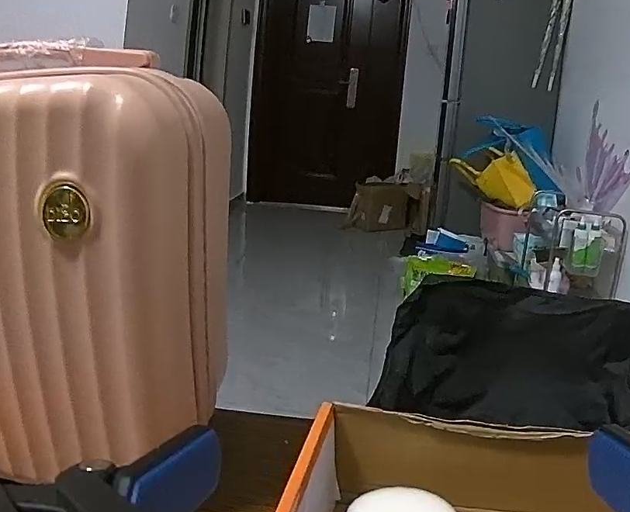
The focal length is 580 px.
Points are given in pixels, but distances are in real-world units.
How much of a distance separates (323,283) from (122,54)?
2.743 m

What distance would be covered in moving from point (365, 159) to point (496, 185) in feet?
7.309

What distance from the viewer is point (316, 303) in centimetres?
276.8

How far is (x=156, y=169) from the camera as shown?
0.247m

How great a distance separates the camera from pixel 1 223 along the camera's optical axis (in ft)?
0.808

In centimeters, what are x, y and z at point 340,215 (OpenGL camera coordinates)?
(19.5, 31.1, -443.2)

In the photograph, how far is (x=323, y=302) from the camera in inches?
110.26

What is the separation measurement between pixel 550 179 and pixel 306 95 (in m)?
2.689

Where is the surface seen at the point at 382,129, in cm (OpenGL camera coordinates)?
(50.5, 99.0, -443.4)

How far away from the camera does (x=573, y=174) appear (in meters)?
2.257

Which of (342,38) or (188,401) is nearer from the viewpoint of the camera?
(188,401)

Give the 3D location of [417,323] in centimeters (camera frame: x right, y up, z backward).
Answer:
(18.6, -12.4, -104.7)

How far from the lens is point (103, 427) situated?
271 mm

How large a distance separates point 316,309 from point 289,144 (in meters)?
2.159

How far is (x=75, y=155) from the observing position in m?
0.234

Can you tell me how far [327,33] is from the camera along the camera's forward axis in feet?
13.993

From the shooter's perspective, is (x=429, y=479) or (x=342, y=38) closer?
(x=429, y=479)

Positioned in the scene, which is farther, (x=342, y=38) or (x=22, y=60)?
(x=342, y=38)

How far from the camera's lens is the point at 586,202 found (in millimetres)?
2034

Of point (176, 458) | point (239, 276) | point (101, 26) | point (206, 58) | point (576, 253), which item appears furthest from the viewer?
point (206, 58)

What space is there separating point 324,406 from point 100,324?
0.123m

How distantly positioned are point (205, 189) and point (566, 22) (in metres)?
2.679

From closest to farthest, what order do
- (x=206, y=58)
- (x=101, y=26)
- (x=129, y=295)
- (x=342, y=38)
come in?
(x=129, y=295) < (x=101, y=26) < (x=206, y=58) < (x=342, y=38)
